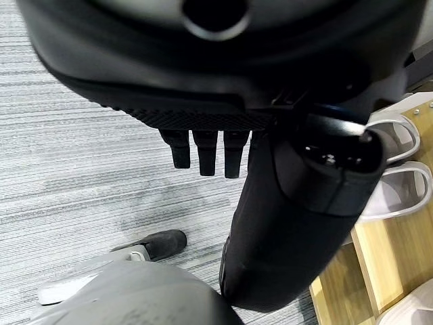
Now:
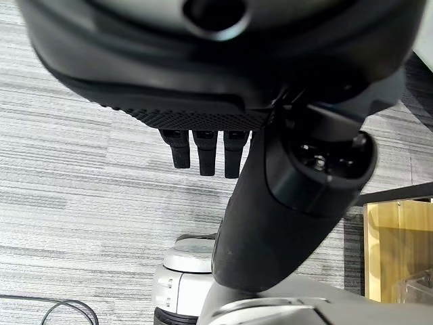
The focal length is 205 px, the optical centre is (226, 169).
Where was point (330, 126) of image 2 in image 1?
on the gripper
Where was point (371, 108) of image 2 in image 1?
on the gripper
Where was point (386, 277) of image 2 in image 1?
hidden
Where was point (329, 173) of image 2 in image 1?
on the gripper
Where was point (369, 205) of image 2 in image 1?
hidden
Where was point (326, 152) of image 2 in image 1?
on the gripper
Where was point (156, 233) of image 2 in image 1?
[80, 257]
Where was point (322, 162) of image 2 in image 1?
on the gripper
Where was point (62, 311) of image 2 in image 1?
out of view
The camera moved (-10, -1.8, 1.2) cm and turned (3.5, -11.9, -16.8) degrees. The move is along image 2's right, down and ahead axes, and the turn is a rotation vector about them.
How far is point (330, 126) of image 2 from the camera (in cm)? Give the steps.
In image 1: it moves with the camera, so can't triangulate
Depth by eye ≈ 5.4 cm
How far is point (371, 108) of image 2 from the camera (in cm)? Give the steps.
In image 1: it moves with the camera, so can't triangulate
Depth by eye ≈ 5.6 cm
